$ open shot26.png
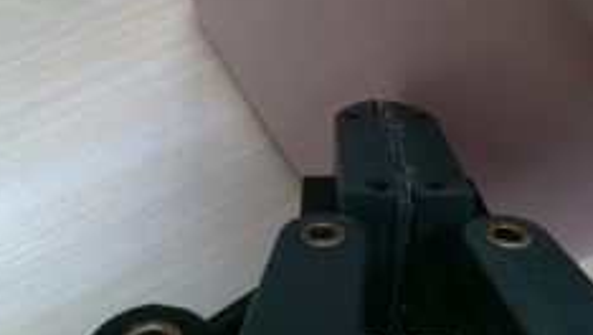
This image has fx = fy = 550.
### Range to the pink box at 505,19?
Around 2.8 inches

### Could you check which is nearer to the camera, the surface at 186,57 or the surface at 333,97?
The surface at 333,97

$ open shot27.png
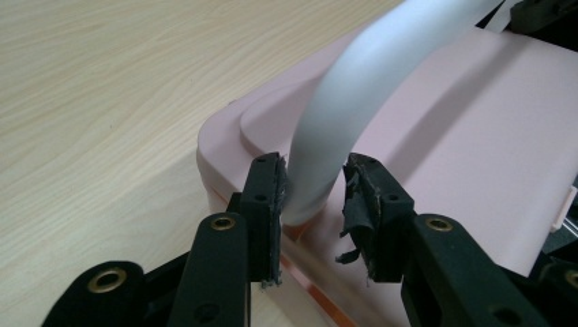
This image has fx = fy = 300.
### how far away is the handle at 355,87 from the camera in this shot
Around 2.8 inches

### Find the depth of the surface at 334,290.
Around 4.1 inches

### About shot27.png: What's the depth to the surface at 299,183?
Around 3.6 inches

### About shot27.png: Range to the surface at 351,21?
Around 18.0 inches

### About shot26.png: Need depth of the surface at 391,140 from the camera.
Around 3.7 inches

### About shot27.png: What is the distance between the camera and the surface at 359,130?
Around 3.1 inches

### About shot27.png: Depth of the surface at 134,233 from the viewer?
Around 10.3 inches

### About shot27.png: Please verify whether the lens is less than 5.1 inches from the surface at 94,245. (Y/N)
N

